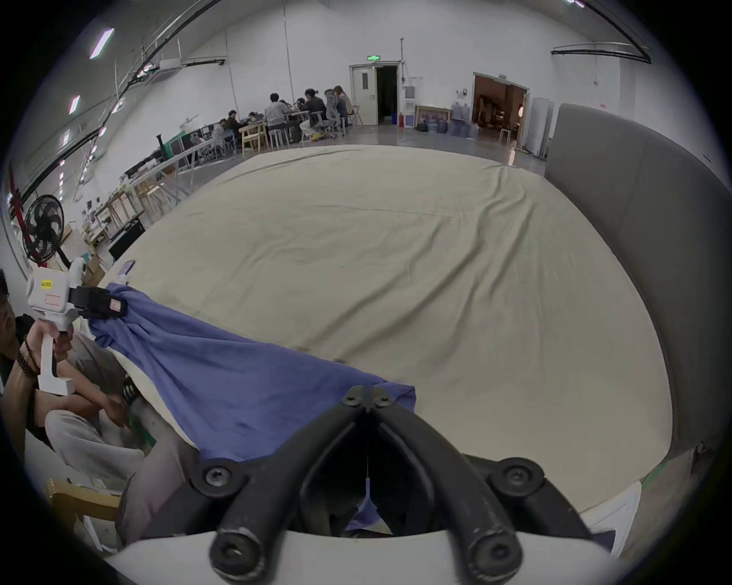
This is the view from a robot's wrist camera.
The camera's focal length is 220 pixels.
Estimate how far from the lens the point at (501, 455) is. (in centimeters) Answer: Its depth is about 16.9 cm.
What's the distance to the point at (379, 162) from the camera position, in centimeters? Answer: Looks like 82.6 cm.
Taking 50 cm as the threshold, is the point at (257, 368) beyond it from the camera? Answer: Nope.
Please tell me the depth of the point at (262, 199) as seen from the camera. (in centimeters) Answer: About 63.1 cm.
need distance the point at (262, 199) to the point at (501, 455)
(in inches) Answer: Approximately 33.4 in.
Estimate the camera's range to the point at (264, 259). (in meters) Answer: It's about 0.411 m away.
